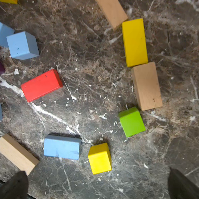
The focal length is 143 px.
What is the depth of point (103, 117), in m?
0.240
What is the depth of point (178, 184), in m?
0.083
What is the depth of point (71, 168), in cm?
25.5
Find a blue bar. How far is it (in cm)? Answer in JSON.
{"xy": [62, 147], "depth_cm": 23.6}
